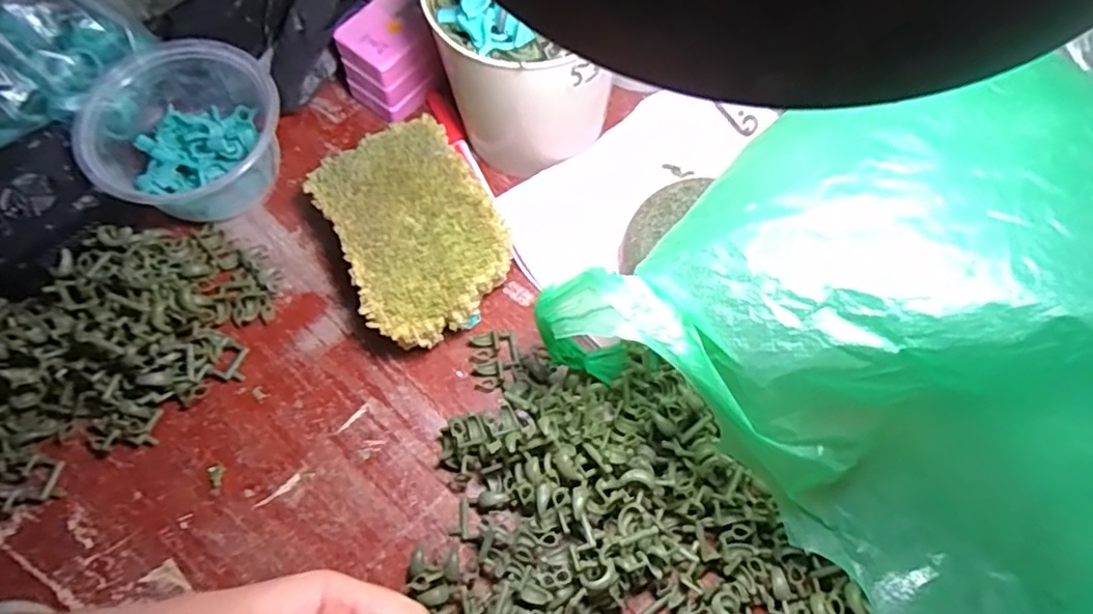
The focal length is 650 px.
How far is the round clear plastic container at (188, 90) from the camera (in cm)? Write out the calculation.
Opposite edges: (71, 130), (276, 130)
Actual span ~ 13.1 cm
Span in pixels = 276 - 71 = 205 px
Distance = focal length * actual span / span in pixels = 650 * 13.1 / 205 = 41.5 cm
